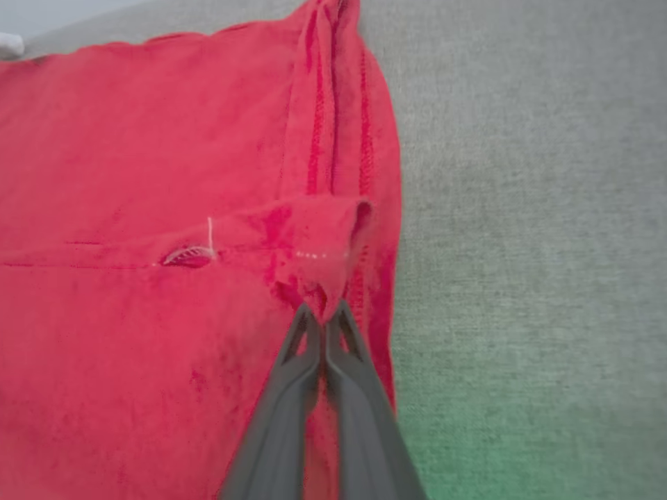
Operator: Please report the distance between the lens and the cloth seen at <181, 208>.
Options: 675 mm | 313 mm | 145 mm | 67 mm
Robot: 145 mm
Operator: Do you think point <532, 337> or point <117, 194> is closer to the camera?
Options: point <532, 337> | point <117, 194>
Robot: point <532, 337>
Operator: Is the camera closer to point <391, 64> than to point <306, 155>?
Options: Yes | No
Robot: No
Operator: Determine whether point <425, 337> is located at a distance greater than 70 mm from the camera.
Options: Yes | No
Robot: Yes
